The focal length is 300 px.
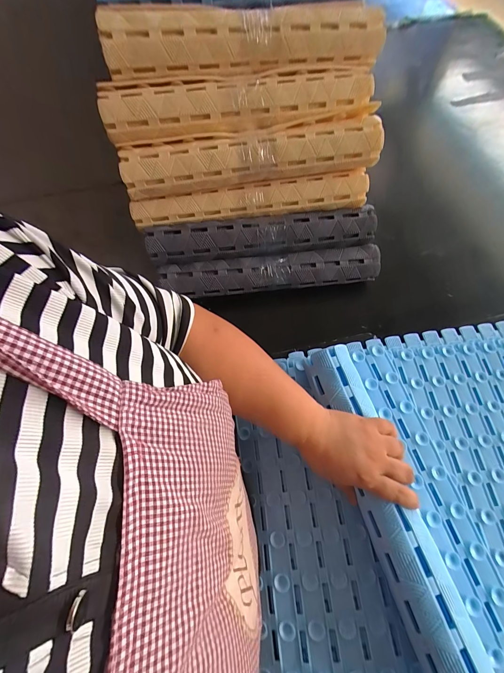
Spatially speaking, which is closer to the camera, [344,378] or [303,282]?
[344,378]

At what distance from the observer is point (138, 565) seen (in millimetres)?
159

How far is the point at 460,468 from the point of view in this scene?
1.376ft

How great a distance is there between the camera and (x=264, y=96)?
0.427m

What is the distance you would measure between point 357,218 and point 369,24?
0.255 metres

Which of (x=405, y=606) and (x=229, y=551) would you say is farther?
(x=405, y=606)

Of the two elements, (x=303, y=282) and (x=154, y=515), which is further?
(x=303, y=282)

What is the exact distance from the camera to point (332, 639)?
1.169 feet

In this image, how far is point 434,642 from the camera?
302 millimetres

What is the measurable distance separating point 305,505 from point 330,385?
0.548ft

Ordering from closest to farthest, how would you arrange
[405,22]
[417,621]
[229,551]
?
[229,551] < [417,621] < [405,22]

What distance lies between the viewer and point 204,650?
18.0 cm

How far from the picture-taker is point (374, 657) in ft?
1.125

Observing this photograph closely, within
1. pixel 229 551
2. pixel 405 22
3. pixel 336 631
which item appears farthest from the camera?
pixel 405 22

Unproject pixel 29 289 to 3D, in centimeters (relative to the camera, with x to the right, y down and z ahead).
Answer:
(-12.9, -2.7, 17.2)

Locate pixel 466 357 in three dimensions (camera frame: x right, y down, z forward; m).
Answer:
(0.353, 0.035, 0.489)

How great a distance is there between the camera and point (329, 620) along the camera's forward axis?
35.8 cm

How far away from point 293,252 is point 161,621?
0.503 m

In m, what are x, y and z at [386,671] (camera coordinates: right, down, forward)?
(0.154, 0.382, 0.339)

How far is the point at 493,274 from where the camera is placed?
0.617 m

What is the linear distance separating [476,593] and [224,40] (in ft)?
2.524

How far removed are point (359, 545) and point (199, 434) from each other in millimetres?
305

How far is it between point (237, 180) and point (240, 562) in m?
0.495
